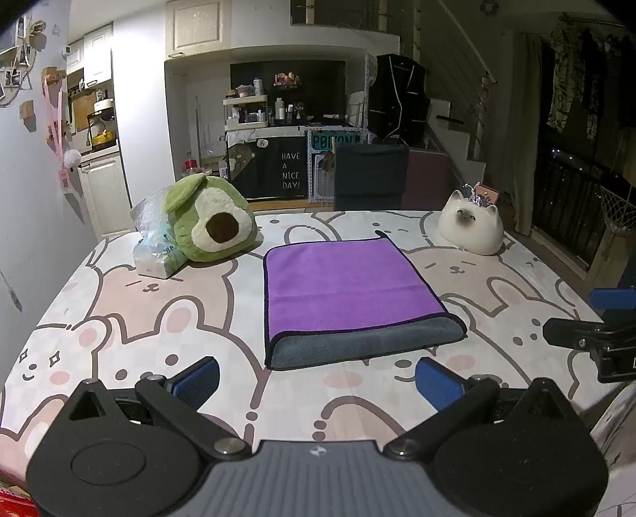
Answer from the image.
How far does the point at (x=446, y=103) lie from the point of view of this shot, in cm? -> approx. 179.1 cm
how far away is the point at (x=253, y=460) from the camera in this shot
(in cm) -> approx. 5.6 cm
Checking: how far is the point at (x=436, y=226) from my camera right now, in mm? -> approx. 736 mm
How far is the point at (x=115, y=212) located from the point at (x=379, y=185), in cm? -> approx. 205.4 cm
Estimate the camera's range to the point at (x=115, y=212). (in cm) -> approx. 197.5 cm
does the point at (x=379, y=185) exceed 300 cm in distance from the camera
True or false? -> false
